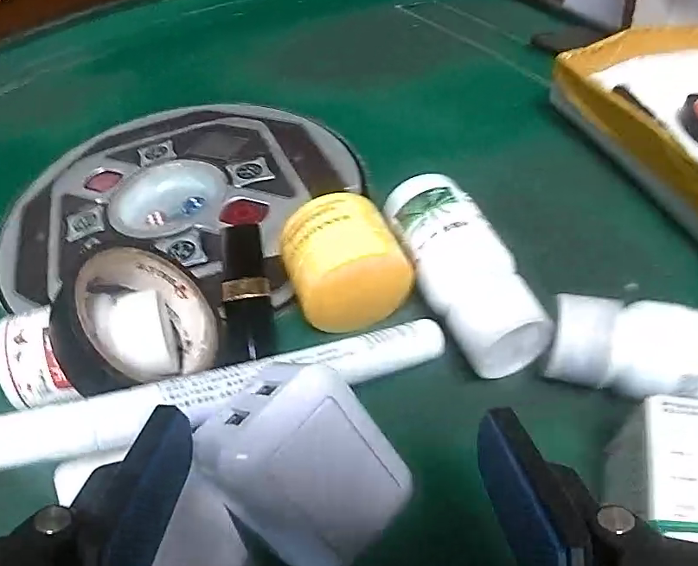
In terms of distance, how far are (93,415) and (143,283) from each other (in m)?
0.06

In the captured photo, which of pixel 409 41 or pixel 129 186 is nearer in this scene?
pixel 129 186

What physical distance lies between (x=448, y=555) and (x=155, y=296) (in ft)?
0.39

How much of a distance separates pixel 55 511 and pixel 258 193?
19.0cm

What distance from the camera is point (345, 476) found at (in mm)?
118

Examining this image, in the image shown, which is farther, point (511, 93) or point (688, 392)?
point (511, 93)

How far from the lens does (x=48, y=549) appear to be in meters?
0.06

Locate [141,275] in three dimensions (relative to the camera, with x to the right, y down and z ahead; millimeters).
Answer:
(-69, -2, 169)

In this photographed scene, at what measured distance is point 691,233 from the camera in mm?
216

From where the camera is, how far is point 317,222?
17.3cm

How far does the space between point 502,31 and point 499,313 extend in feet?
1.12

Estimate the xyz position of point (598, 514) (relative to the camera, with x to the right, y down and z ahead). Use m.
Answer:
(0.042, 0.039, 0.076)

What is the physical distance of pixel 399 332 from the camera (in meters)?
0.17

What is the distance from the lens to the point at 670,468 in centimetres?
11.2

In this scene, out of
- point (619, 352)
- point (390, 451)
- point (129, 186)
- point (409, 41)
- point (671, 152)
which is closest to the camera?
point (390, 451)

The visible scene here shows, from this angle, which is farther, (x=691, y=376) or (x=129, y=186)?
(x=129, y=186)

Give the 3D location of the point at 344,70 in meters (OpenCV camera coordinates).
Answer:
(-0.002, -0.144, 0.343)

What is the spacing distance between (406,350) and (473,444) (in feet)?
0.12

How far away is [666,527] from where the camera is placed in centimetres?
10.2

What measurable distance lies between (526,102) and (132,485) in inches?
12.25

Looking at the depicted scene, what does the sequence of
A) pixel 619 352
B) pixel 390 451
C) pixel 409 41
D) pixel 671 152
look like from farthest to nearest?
1. pixel 409 41
2. pixel 671 152
3. pixel 619 352
4. pixel 390 451

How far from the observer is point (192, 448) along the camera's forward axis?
0.11m

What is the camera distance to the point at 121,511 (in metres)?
0.08
